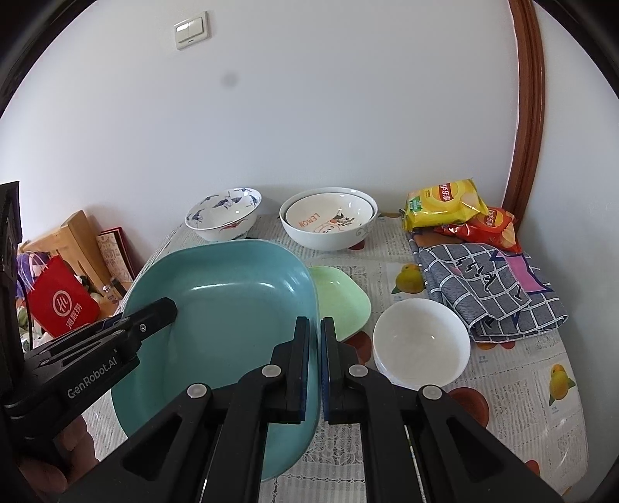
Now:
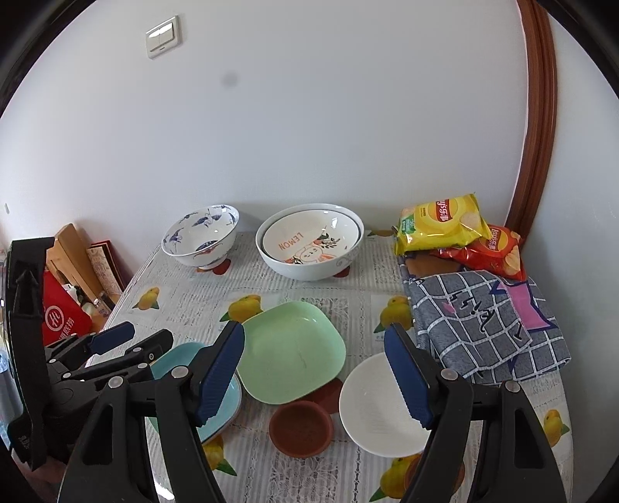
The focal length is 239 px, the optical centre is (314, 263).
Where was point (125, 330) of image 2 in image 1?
moved
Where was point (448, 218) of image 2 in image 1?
[450, 198]
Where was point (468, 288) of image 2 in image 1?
[471, 255]
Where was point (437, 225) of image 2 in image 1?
[440, 204]
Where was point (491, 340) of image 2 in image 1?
[495, 298]
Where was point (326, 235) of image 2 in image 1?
[341, 215]
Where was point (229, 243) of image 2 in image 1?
[251, 221]
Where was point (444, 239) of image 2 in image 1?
[447, 215]
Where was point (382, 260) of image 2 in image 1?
[393, 237]
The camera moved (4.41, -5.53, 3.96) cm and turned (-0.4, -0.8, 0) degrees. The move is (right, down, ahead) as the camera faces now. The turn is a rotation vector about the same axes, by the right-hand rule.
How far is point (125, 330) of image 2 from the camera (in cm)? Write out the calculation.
Same point in image 1: it moved, so can't triangulate
Depth by eye ≈ 17.3 cm
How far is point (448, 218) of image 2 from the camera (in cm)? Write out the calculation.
Same point in image 1: (450, 198)
Lens distortion: too large to triangulate
Depth by eye ≈ 37.1 cm
